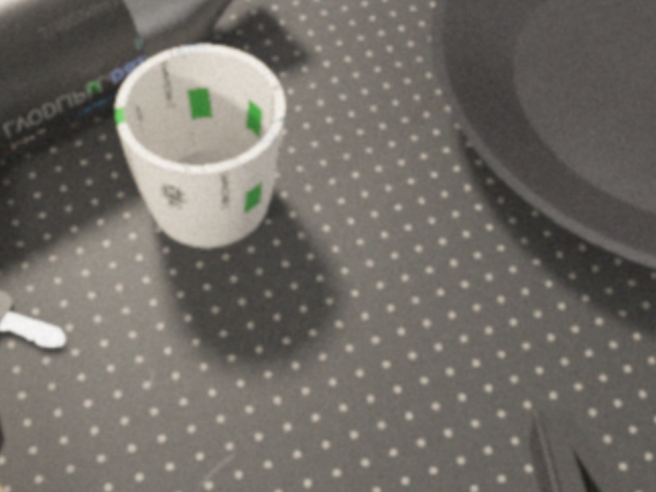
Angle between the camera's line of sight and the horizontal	58 deg
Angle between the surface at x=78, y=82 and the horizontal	78 deg
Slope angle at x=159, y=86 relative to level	87 deg
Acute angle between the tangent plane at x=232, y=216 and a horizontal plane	83 deg
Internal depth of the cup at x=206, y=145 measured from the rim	4.7 cm
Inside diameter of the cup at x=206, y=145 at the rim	4.7 cm
